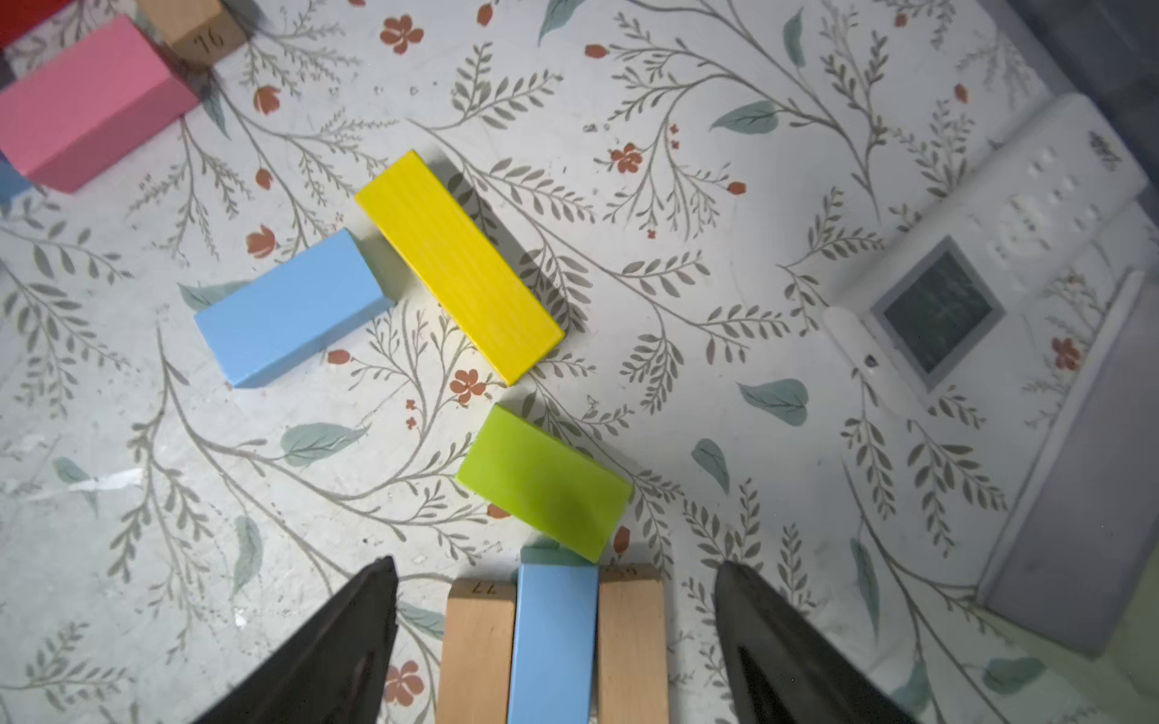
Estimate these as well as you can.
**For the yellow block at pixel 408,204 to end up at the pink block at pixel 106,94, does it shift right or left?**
Left.

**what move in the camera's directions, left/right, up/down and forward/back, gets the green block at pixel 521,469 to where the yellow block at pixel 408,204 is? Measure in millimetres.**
Left 43 millimetres; up 92 millimetres; forward 4 millimetres.

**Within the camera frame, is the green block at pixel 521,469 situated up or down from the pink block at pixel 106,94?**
Down.

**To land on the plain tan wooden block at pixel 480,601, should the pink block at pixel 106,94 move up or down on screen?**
Down.

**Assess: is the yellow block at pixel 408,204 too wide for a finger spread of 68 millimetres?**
Nope.

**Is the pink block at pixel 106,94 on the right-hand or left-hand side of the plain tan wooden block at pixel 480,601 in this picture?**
Left.

